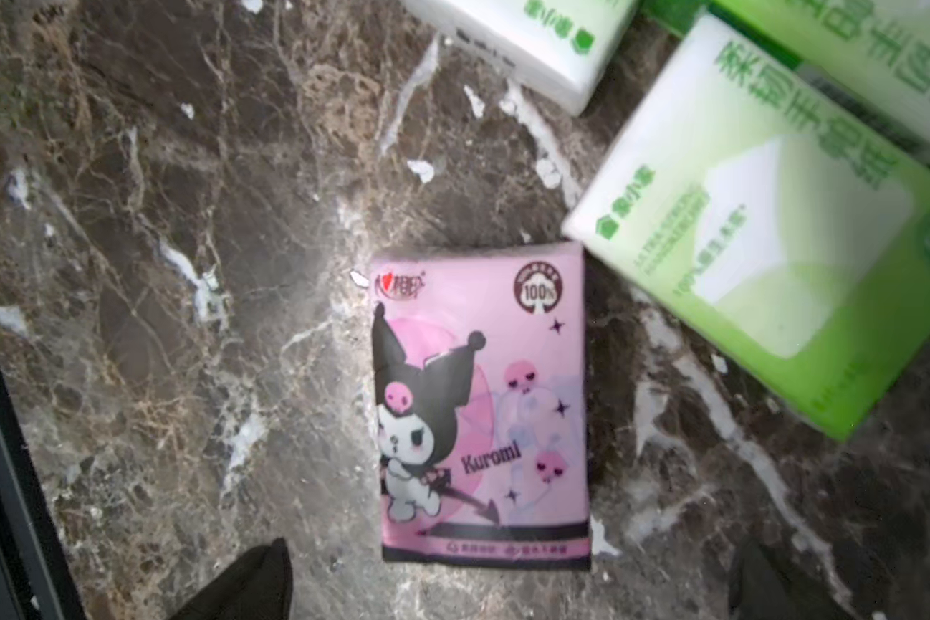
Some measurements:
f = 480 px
fingers to the green packet at (786, 231) forward along the tool axis: 0.030 m.
pre-approach gripper alignment for the green packet at (786, 231): Right 0.056 m and up 0.054 m.
gripper aim correction toward the pink packet at (480, 317): Left 0.006 m and up 0.033 m.
the pink packet at (480, 317) ahead of fingertips along the gripper's axis: 0.033 m.
